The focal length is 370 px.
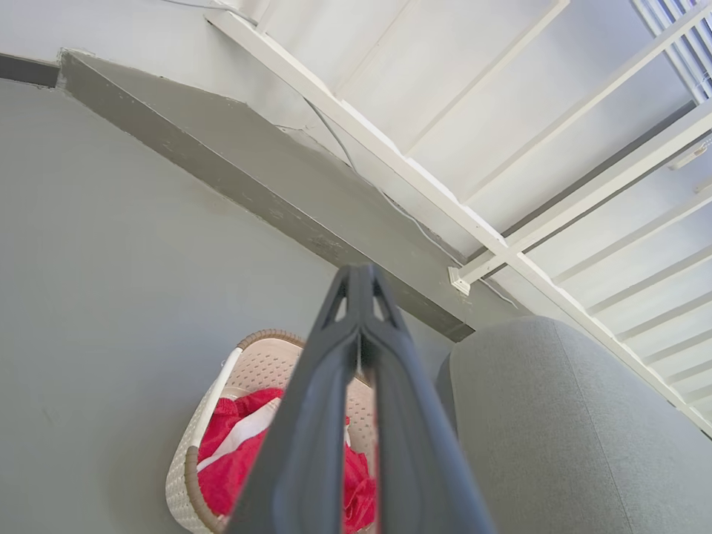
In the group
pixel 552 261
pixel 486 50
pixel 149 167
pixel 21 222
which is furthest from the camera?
pixel 552 261

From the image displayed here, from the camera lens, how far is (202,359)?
1.708 ft

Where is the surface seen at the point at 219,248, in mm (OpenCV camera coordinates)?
(-246, -33, 645)

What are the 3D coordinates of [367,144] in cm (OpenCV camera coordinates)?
(2.4, -26.5, 77.4)

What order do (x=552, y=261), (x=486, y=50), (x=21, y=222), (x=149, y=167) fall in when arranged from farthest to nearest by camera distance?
(x=552, y=261) > (x=486, y=50) > (x=149, y=167) > (x=21, y=222)

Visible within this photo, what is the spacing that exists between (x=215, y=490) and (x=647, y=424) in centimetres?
62.4

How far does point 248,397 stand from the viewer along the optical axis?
1.665 ft

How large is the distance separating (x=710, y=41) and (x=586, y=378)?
0.713 metres

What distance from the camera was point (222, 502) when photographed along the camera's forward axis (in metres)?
0.369

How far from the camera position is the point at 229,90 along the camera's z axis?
794 mm

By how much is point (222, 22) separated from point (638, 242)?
3.517ft

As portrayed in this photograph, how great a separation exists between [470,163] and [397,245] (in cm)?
33.4

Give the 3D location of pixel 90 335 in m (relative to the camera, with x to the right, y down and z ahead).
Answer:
(-0.331, 0.086, 0.437)

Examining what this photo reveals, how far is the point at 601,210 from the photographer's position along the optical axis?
1.053 m

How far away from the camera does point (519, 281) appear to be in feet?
4.038

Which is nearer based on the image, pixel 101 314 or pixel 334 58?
pixel 101 314

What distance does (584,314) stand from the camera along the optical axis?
3.509 feet

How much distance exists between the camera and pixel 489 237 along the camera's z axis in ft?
3.013

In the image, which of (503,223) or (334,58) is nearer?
(334,58)

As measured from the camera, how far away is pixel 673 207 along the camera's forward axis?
36.82 inches

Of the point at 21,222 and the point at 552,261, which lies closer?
the point at 21,222

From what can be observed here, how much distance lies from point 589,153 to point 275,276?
0.901 metres

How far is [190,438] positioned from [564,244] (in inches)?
44.10
